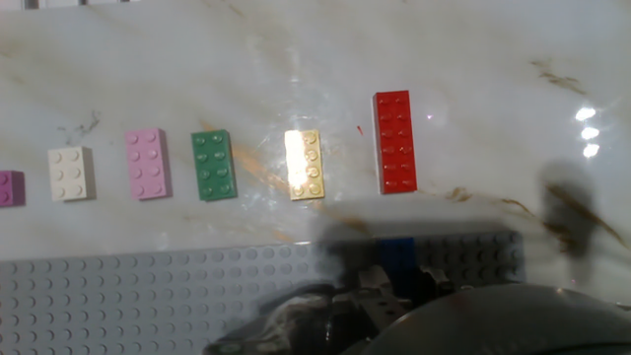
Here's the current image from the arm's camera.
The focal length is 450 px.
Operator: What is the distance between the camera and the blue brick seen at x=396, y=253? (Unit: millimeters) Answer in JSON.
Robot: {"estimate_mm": 213}
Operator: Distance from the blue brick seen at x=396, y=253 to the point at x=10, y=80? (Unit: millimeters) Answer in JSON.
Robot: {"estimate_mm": 204}
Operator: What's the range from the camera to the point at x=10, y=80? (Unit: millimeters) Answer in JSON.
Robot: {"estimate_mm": 216}
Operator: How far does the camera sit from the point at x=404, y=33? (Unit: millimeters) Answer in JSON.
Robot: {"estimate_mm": 224}
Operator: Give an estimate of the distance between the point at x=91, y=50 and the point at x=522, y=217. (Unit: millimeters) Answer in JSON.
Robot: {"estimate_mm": 226}
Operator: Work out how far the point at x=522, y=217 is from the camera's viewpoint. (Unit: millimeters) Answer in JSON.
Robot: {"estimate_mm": 221}
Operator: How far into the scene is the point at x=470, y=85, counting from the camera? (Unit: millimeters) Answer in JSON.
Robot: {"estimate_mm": 224}
